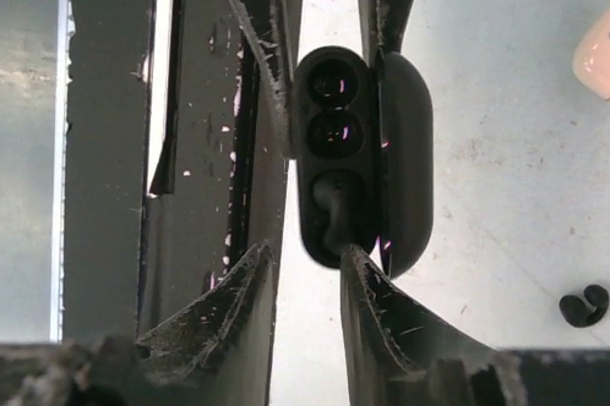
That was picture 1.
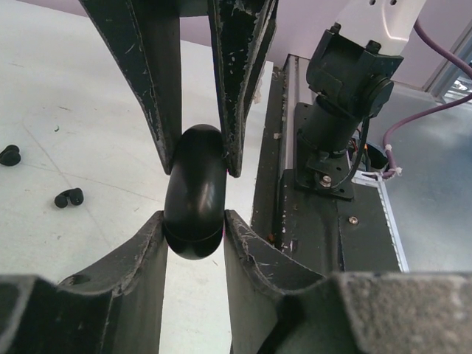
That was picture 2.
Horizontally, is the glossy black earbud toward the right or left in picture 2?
left

